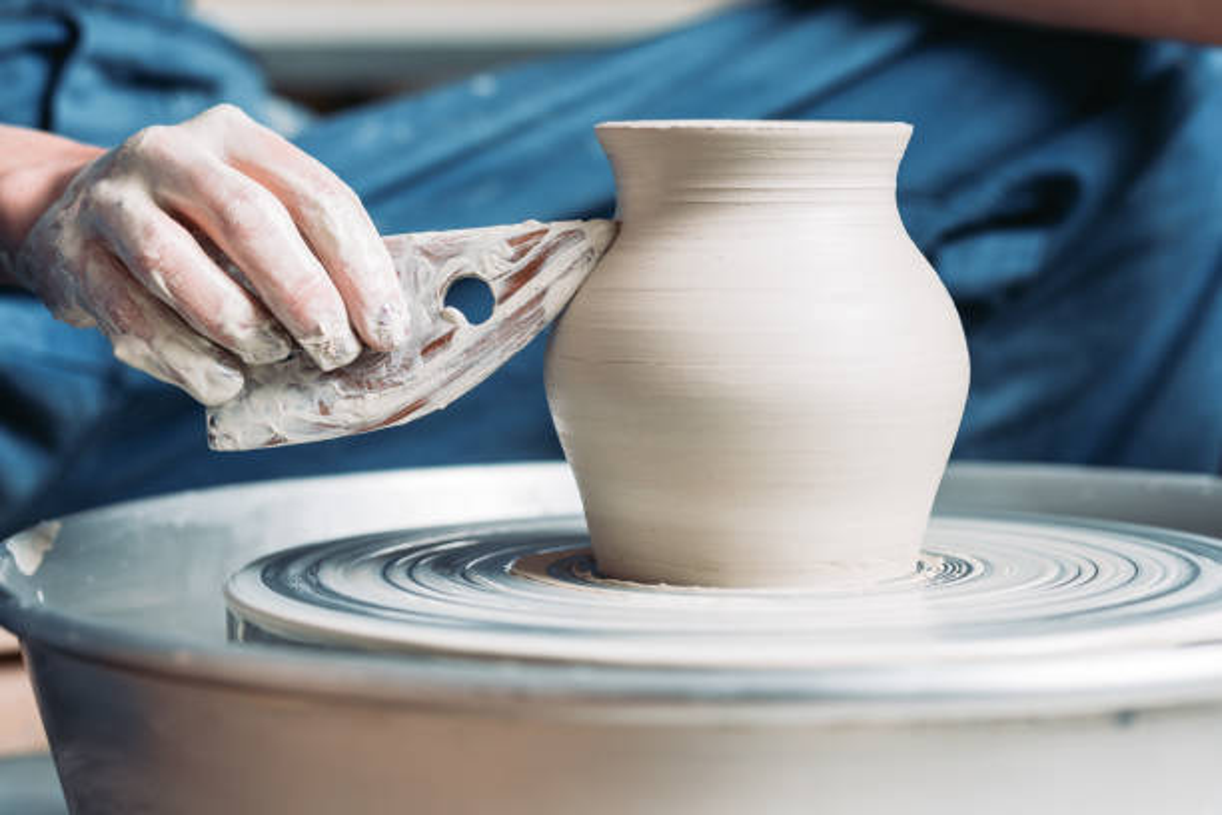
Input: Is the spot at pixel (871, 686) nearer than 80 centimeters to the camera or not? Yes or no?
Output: yes
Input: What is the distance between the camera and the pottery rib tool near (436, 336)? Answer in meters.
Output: That's 0.741 meters.
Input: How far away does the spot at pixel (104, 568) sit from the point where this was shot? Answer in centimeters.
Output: I'd estimate 82.3 centimeters.
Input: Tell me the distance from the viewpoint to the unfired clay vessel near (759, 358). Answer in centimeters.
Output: Depth: 71.5 centimeters.
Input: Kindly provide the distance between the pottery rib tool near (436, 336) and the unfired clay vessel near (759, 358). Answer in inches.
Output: Just about 4.0 inches.
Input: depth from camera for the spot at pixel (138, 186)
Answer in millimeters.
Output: Somewhere near 719 millimeters.
